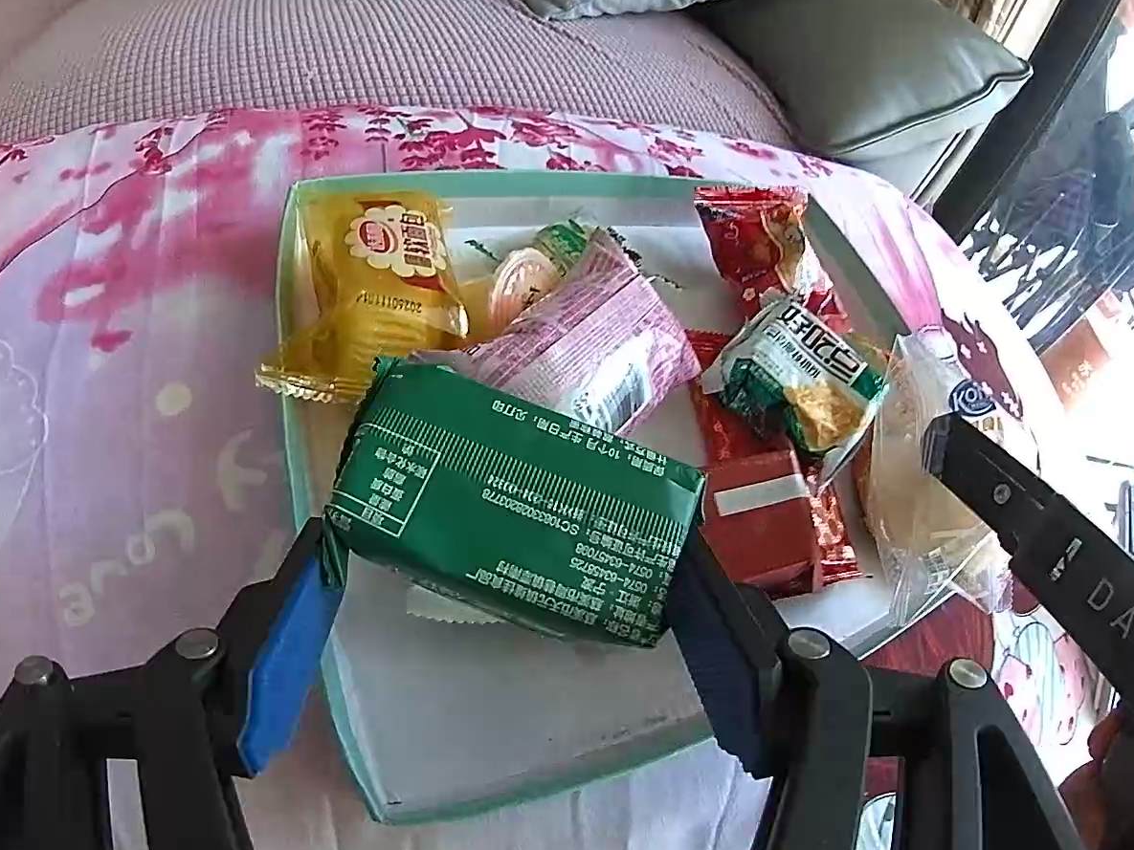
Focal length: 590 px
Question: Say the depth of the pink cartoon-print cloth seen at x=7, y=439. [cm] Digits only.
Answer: 16.3

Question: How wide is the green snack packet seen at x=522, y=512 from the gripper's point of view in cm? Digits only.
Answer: 4.0

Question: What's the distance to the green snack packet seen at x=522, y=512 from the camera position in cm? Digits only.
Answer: 10.3

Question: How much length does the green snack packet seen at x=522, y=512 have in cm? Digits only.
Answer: 6.5

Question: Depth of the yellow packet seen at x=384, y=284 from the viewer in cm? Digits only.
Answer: 17.1

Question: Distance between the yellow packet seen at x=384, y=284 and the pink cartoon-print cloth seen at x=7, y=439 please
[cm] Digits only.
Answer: 15.8

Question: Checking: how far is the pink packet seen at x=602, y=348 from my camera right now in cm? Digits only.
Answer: 16.0

